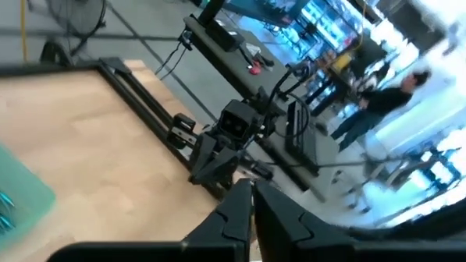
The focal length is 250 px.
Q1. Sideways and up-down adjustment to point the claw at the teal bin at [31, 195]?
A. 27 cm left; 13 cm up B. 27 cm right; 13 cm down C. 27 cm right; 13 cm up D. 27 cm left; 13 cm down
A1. D

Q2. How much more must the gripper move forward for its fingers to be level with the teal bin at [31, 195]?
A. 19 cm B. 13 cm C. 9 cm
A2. A

